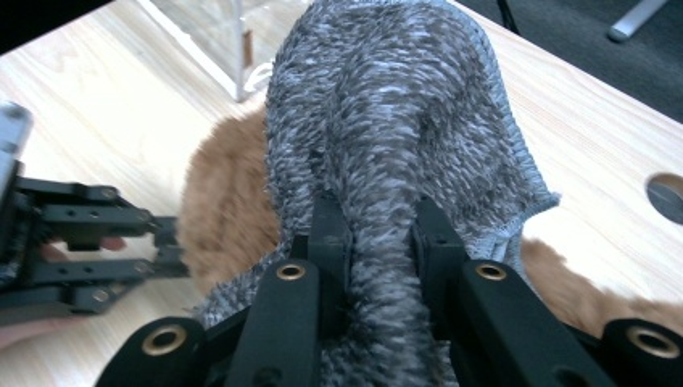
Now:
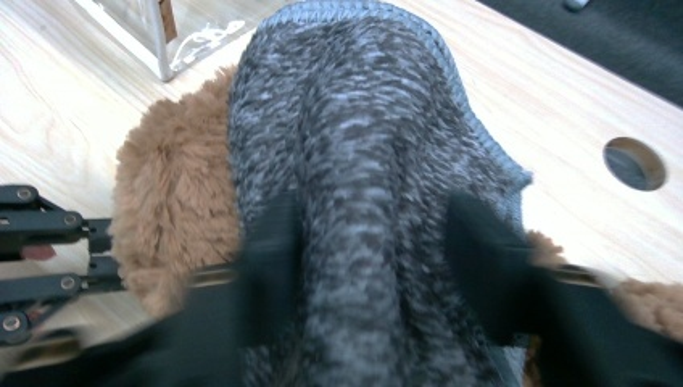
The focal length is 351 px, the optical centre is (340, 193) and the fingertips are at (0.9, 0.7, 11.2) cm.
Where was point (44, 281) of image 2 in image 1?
[122, 264]
